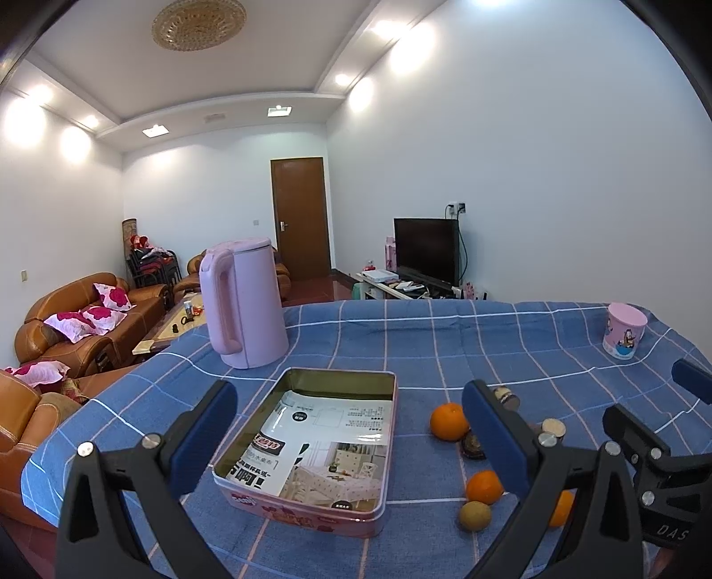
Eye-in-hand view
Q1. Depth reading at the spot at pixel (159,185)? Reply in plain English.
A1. I'd say 3.22 m.

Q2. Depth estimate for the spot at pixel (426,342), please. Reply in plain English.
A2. Estimated at 0.47 m.

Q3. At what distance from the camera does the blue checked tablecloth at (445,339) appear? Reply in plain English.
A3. Roughly 0.47 m from the viewpoint.

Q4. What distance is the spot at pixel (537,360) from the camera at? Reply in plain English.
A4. 0.38 m.

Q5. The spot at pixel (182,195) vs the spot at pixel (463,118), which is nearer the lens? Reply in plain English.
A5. The spot at pixel (463,118) is in front.

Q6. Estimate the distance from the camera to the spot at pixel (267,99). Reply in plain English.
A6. Close to 2.74 m.

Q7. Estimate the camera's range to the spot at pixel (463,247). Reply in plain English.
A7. The spot at pixel (463,247) sits about 1.71 m away.

